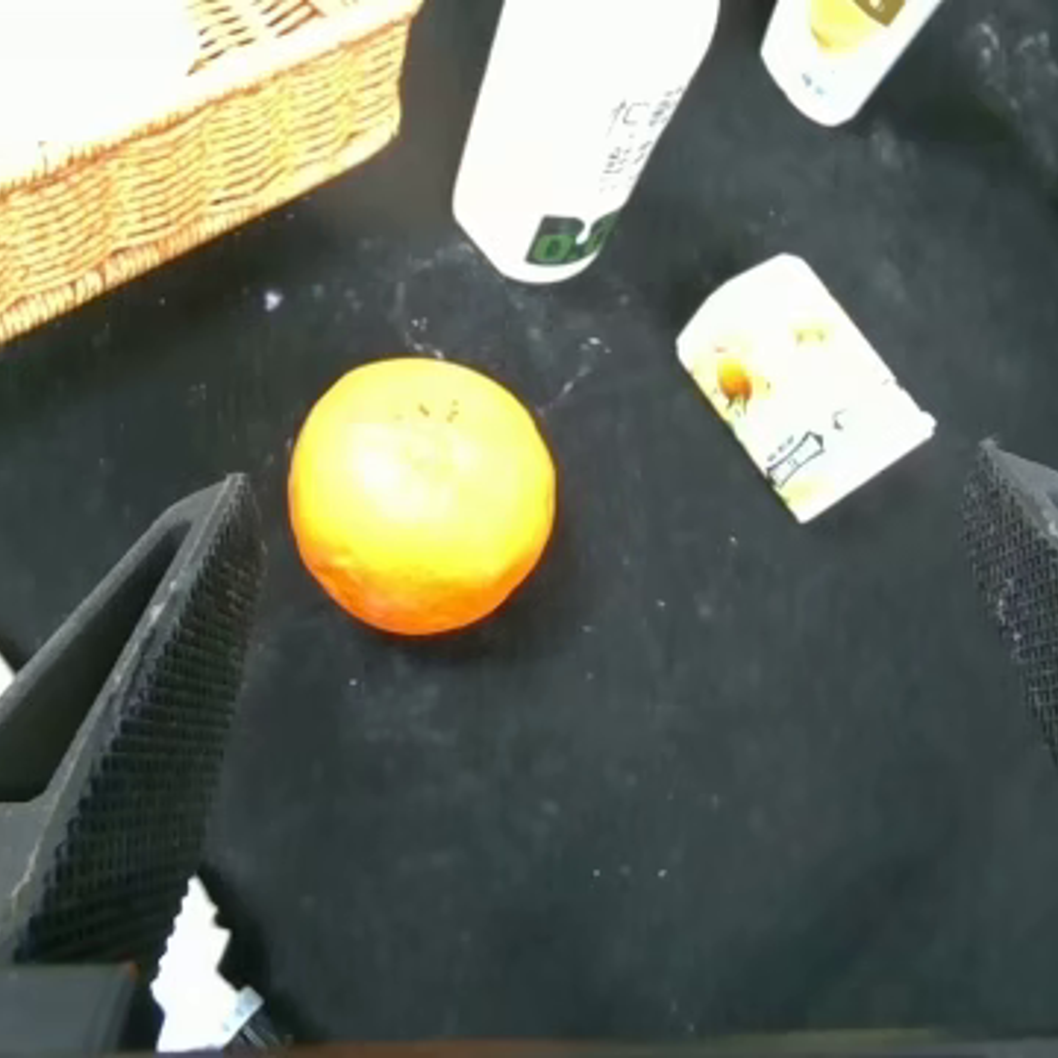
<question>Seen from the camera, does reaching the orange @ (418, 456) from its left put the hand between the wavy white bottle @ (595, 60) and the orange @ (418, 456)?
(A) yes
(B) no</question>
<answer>B</answer>
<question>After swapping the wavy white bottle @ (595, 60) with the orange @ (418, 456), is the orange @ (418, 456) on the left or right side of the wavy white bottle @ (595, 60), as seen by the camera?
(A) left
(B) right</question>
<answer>B</answer>
